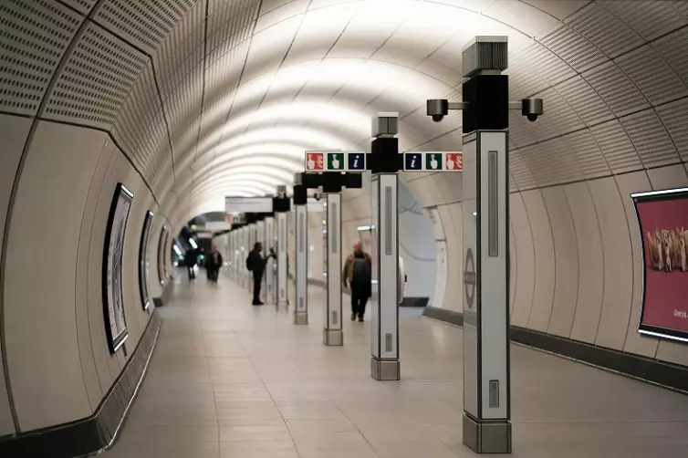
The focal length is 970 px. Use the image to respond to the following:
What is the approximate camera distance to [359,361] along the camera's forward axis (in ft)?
45.8

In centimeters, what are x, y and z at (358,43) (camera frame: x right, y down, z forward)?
(21, -280, 1462)

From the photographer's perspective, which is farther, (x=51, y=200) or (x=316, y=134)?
(x=316, y=134)

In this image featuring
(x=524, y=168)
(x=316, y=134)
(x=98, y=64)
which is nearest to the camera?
(x=98, y=64)

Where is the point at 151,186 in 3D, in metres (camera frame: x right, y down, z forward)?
(-3.14, -0.69, 15.86)

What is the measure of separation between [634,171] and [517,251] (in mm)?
5685

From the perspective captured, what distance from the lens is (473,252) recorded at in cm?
787

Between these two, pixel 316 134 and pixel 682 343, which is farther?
pixel 316 134

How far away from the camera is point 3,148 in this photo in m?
6.15

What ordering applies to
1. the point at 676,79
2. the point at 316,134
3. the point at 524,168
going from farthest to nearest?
the point at 316,134, the point at 524,168, the point at 676,79

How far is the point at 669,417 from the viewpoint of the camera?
9.32 meters

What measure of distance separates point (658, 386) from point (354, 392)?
12.1 ft

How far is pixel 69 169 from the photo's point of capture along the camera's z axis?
7.20 m

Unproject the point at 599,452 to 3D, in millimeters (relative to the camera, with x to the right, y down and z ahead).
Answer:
(2010, 1758, 7652)

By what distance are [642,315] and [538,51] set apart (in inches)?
144

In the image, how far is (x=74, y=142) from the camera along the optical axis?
707 cm

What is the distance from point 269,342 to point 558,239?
17.1 feet

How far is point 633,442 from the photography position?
26.4 feet

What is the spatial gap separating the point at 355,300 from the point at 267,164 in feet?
46.7

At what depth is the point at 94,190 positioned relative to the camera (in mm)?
8094

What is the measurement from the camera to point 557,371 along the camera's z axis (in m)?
13.0

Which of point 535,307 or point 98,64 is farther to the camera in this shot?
point 535,307

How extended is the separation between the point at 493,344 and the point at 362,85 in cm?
1105
